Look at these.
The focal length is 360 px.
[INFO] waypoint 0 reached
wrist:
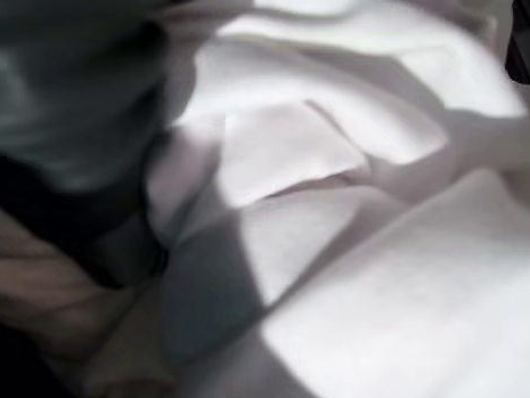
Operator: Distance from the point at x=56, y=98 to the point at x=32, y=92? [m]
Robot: The segment joining the point at x=32, y=92 and the point at x=56, y=98 has a length of 0.004 meters.
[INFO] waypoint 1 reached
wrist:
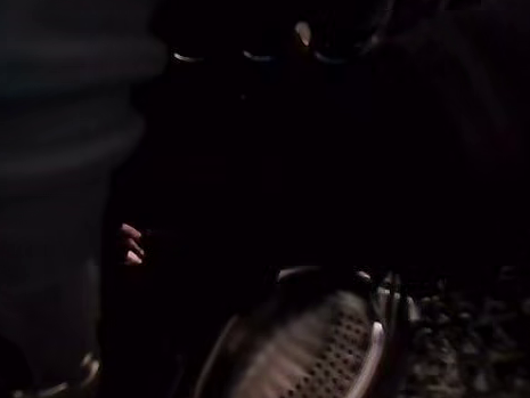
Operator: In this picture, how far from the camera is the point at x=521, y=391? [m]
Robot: The range from the camera to the point at x=521, y=391 is 0.109 meters.
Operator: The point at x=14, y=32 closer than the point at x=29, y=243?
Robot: yes
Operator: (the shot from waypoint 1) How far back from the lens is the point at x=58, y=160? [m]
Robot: The estimated depth of the point at x=58, y=160 from the camera is 0.057 meters.
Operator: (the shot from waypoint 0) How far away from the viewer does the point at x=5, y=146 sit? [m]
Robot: The point at x=5, y=146 is at a depth of 0.065 meters.
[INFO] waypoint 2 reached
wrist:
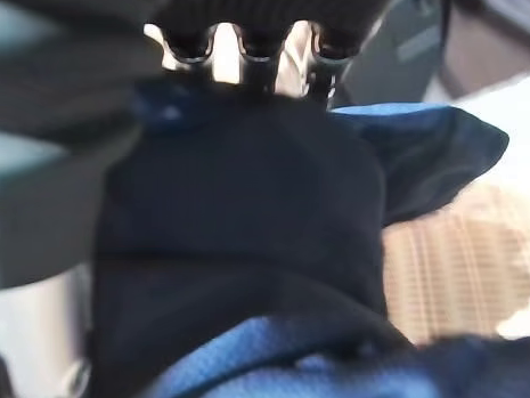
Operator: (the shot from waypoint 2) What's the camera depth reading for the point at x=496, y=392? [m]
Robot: The camera is separated from the point at x=496, y=392 by 0.085 meters.
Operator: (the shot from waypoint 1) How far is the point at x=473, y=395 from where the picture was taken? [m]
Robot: In camera coordinates, the point at x=473, y=395 has a depth of 0.120 meters.
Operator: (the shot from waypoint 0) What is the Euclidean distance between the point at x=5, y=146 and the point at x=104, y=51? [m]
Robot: The distance separating the point at x=5, y=146 and the point at x=104, y=51 is roughly 0.027 meters.
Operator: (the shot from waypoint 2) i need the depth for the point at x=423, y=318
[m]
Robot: The image puts the point at x=423, y=318 at a depth of 0.261 meters.
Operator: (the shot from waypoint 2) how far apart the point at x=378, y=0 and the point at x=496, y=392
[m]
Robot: The point at x=378, y=0 and the point at x=496, y=392 are 0.087 meters apart.
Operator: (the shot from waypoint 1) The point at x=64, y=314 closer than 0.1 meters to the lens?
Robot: yes
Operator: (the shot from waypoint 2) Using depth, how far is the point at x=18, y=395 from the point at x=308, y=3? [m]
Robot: The 3D distance between the point at x=18, y=395 and the point at x=308, y=3 comes to 0.110 meters.
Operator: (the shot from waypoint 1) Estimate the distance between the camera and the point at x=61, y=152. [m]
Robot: The point at x=61, y=152 has a depth from the camera of 0.057 meters.
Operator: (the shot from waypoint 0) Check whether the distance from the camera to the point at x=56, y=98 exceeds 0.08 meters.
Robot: no
